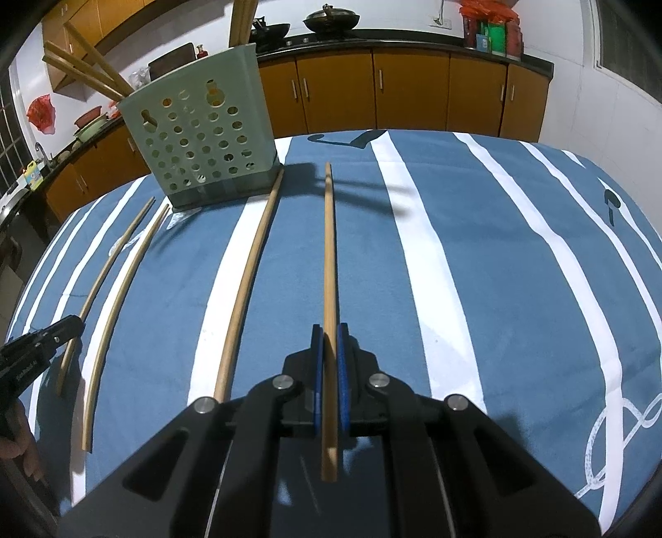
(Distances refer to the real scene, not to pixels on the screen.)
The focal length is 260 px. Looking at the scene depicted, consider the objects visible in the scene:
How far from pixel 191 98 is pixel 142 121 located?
5.7cm

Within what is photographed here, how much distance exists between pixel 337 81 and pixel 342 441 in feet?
4.555

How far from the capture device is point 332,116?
1191mm

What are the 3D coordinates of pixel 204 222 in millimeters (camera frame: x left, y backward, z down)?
(120, -221, -45)

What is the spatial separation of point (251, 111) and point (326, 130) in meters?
1.262

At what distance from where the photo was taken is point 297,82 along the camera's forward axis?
102.7cm

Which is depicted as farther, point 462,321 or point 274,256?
point 274,256

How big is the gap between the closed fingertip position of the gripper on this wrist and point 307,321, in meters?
0.021

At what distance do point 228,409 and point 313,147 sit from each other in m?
0.298

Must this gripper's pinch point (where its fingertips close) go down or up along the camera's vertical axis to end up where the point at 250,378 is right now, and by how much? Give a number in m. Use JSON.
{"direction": "down", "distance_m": 0.023}

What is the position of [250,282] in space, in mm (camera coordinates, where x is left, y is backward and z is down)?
(53, -165, 8)

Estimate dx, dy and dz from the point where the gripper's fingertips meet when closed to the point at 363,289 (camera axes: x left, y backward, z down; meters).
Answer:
(-0.019, -0.024, -0.024)

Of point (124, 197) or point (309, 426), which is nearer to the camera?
point (309, 426)

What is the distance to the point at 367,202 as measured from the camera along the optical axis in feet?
0.686

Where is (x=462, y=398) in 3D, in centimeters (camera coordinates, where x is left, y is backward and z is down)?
(-4.3, -6.5, 4.1)

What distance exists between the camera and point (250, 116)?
174 mm

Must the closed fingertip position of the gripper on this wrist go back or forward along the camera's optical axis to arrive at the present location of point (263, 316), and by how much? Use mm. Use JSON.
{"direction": "forward", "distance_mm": 20}

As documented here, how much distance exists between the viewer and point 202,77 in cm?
13.6

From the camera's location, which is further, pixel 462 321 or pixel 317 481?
pixel 462 321

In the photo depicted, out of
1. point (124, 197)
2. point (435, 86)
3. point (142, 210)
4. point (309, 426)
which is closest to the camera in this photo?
point (309, 426)

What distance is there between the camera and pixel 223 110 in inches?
6.49

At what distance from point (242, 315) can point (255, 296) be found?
0.016m

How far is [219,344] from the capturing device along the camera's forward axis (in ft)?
0.455

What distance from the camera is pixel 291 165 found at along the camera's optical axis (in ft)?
0.876

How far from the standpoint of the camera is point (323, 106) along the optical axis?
44.91 inches

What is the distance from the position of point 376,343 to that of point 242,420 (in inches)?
3.41

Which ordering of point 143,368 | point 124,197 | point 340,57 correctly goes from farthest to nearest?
point 340,57
point 124,197
point 143,368
